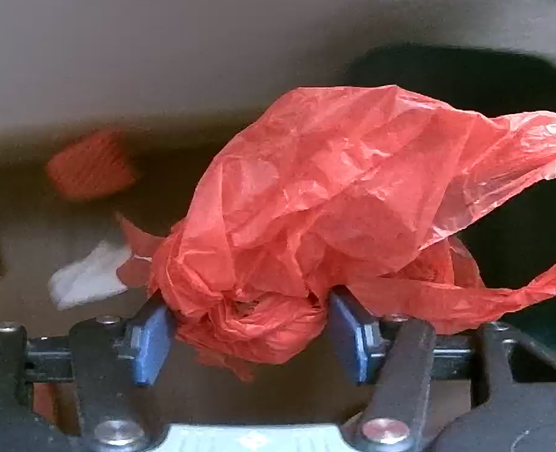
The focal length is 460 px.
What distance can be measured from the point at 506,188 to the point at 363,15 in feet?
0.873

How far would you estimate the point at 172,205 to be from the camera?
0.501 m

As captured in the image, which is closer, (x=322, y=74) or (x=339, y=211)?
(x=339, y=211)

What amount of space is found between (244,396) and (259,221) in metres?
0.415

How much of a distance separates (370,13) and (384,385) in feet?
1.069

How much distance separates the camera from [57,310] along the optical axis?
1.470 feet

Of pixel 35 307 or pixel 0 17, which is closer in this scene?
pixel 0 17

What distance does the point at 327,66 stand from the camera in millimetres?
410

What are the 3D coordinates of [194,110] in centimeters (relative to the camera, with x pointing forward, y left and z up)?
(44.3, 8.3, 11.6)

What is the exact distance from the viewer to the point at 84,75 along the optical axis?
0.331 m

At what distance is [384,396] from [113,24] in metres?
0.294

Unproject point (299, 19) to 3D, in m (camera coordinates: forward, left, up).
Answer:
(0.323, -0.017, 0.156)

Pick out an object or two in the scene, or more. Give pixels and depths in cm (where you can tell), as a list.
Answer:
- white tissue (89, 279): 45.4 cm
- bin (470, 74)
- crumpled red plastic bag (348, 197): 11.8 cm

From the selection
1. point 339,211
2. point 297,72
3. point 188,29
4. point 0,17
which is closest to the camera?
point 339,211

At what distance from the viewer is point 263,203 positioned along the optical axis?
0.124 meters

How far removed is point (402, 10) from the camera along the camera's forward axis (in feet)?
1.084

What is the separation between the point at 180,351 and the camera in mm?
478

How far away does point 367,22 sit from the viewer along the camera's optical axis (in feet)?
1.123
